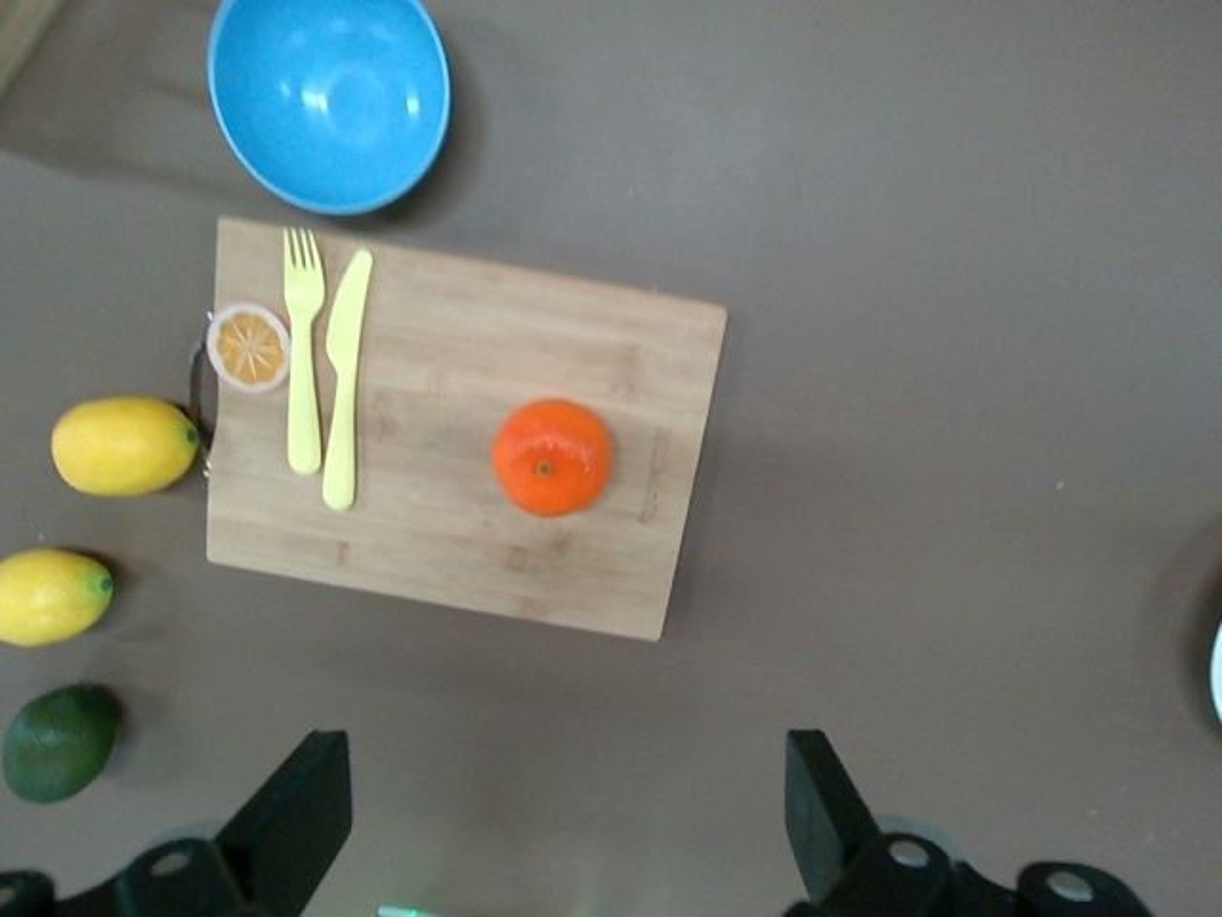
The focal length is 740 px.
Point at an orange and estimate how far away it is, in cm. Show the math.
Pixel: (554, 444)
Endpoints: (491, 456), (611, 456)
Size in pixels = 611 - 491 = 120 px
Real size ≈ 7.4 cm
Distance = focal length · real size / size in pixels = 740 · 7.4 / 120 = 45.6 cm
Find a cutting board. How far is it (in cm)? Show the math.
Pixel: (468, 339)
Endpoints: (222, 388), (694, 477)
Size in pixels = √((694 - 222)² + (477 - 388)²) = 480 px
Real size ≈ 32.3 cm
Distance = focal length · real size / size in pixels = 740 · 32.3 / 480 = 49.8 cm
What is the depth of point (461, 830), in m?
0.588
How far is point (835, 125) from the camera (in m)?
0.455
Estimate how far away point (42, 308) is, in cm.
49.5
